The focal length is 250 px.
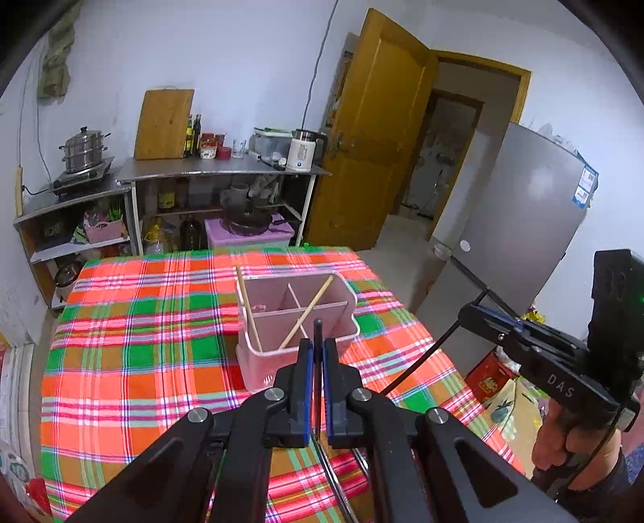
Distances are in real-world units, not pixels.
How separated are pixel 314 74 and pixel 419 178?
8.601 ft

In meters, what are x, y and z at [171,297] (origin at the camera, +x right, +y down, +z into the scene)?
(-0.280, 0.031, 0.410)

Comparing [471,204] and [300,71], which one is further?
[471,204]

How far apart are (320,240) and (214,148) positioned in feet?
3.363

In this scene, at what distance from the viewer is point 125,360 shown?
11.03 inches

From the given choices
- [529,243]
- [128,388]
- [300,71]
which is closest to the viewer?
[128,388]

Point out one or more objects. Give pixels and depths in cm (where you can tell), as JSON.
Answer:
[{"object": "bench", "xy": [133, 362], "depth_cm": 28.4}, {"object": "pink utensil holder", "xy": [294, 346]}]

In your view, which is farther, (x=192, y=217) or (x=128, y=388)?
(x=192, y=217)

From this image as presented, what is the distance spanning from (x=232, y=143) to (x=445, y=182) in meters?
3.482

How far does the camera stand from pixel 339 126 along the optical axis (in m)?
1.324

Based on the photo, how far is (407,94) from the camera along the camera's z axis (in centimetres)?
136.2

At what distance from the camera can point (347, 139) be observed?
1.413 meters

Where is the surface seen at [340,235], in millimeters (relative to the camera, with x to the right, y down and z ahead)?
(169, -366, 1974)

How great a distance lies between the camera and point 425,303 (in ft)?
4.296

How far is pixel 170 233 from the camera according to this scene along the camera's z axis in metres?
1.384

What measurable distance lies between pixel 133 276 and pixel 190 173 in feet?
2.515

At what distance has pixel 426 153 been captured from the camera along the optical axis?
312.3 cm

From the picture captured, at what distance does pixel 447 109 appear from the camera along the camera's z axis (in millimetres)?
2481
